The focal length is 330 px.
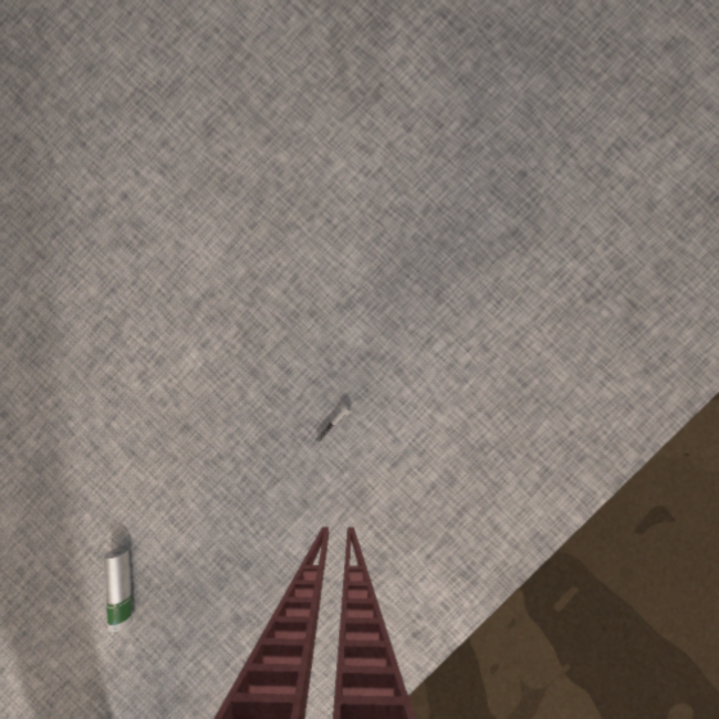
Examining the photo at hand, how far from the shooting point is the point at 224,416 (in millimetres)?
301

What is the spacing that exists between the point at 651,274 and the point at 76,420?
52.8 centimetres

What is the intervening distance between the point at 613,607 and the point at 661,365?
1.317 feet

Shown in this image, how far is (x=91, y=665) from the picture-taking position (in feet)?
1.014

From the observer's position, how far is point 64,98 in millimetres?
303

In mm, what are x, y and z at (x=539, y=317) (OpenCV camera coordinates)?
(157, -36, 289)

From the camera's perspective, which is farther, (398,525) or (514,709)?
(514,709)

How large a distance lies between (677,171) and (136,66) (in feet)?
1.586

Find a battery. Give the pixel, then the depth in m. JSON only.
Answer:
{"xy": [118, 588], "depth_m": 0.290}

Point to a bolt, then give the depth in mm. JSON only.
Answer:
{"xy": [334, 421], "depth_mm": 290}

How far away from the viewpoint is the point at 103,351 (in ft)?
0.999

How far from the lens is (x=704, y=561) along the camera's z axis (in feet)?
1.400

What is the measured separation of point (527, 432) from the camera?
29.1 cm

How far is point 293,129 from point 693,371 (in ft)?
1.336

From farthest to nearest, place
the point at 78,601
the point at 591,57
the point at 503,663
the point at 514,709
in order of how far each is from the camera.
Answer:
the point at 503,663
the point at 514,709
the point at 78,601
the point at 591,57

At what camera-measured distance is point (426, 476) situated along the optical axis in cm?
29.5

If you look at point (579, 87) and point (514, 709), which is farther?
point (514, 709)

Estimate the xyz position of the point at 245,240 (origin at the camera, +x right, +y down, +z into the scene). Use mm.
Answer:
(-102, -107, 298)

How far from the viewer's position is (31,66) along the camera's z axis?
11.94 inches
